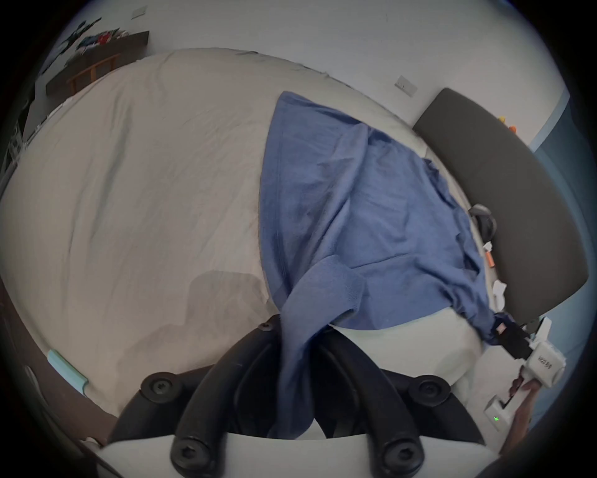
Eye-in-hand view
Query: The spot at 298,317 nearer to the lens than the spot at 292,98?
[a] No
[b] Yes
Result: [b] Yes
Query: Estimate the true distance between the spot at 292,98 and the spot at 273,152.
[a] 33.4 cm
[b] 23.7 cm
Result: [b] 23.7 cm
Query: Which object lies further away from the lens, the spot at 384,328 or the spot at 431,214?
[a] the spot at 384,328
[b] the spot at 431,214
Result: [b] the spot at 431,214
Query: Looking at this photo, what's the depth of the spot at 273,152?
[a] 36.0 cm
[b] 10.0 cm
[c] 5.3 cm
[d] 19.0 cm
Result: [d] 19.0 cm
